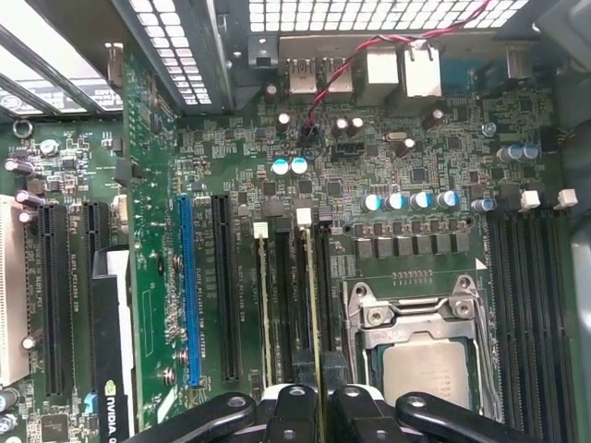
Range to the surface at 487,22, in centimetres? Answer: 16
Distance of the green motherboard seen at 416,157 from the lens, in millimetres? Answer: 195
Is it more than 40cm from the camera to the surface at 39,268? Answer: no
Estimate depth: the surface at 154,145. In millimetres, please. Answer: 138
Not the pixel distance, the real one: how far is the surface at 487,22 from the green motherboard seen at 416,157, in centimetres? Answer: 7
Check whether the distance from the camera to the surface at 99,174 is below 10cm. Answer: no
